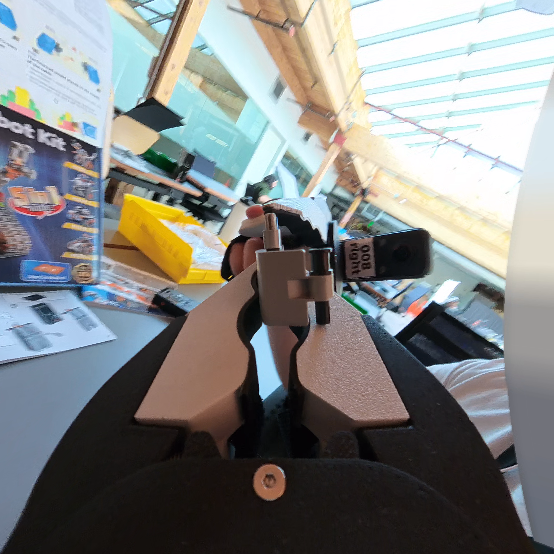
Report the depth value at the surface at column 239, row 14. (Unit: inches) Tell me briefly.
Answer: Somewhere near 179.6 inches.
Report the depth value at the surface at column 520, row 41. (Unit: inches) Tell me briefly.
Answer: Somewhere near 182.8 inches.
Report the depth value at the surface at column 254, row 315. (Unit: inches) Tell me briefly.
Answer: Somewhere near 4.1 inches.
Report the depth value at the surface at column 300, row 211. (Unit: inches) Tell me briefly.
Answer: Somewhere near 6.5 inches.
